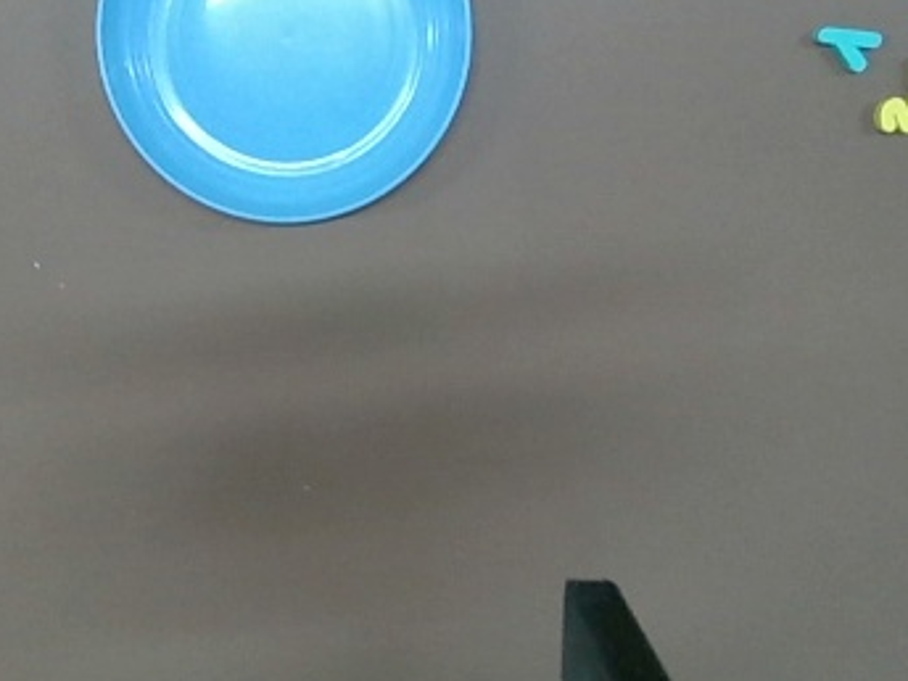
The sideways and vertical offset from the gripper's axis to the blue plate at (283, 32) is 16 mm left and 127 mm up.
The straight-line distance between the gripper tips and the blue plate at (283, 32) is 422 mm.
